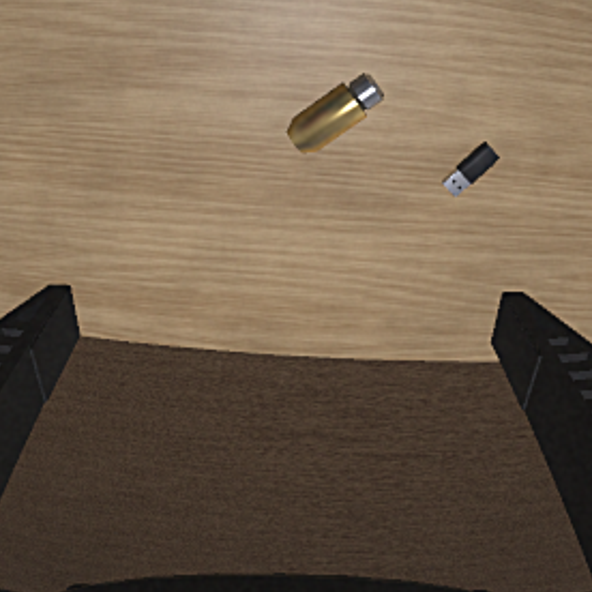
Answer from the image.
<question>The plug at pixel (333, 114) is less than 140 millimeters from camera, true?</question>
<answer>no</answer>
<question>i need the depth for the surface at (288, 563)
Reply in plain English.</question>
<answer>The photo places the surface at (288, 563) at a depth of 2059 millimeters.</answer>
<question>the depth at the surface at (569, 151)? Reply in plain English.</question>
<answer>The photo places the surface at (569, 151) at a depth of 311 millimeters.</answer>
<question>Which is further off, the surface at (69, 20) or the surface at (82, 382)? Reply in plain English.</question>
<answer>Of the surface at (69, 20) and the surface at (82, 382), the one farther from the camera is the surface at (82, 382).</answer>
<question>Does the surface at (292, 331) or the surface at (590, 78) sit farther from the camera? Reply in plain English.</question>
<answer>Comparing the surface at (292, 331) with the surface at (590, 78), the object at greater depth is the surface at (292, 331).</answer>
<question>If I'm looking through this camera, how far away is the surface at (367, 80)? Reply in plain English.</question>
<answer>Measured from the camera, the surface at (367, 80) is 273 millimeters away.</answer>
